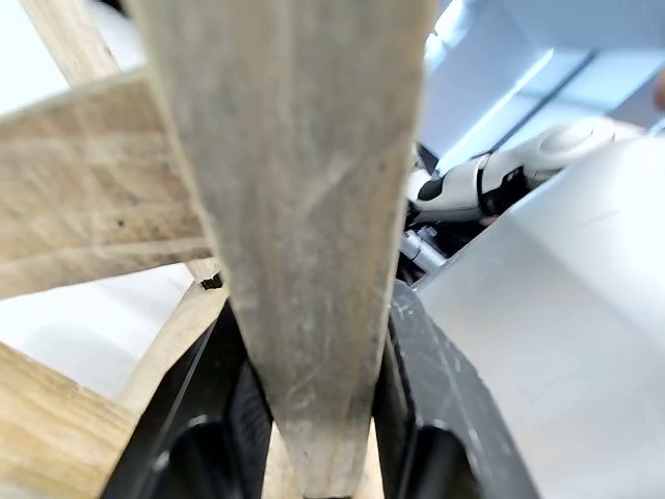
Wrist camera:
The estimated depth of pixel x=281, y=152 from the camera is 7 centimeters.
In this image, the depth of pixel x=299, y=37 is roughly 5 centimeters.
The Euclidean distance from pixel x=350, y=90 to pixel x=256, y=111 measures 2 centimeters.
As the crow flies, pixel x=281, y=152 to pixel x=299, y=37 is 2 centimeters.
